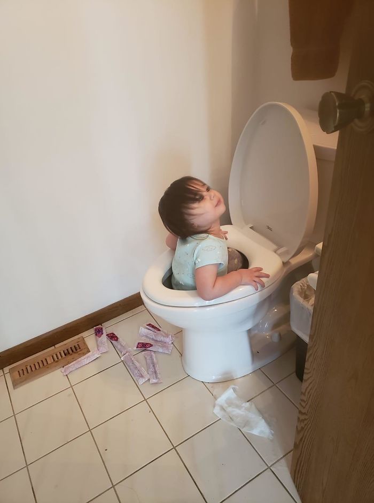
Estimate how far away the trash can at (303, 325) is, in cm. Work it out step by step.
Edge pixels: (312, 273), (298, 379)
Actual span ≈ 30.2 cm
Apparent span = √((312 − 298)² + (379 − 273)²) = 107 px
Focal length ≈ 370 px
Distance from the camera = focal length × actual span / apparent span = 370 × 30.2 / 107 = 104.4 cm
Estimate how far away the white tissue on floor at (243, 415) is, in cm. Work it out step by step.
Edge pixels: (222, 393), (270, 438)
Actual span ≈ 21.0 cm
Apparent span = √((270 − 222)² + (438 − 393)²) = 66 px
Distance from the camera = focal length × actual span / apparent span = 370 × 21.0 / 66 = 117.7 cm
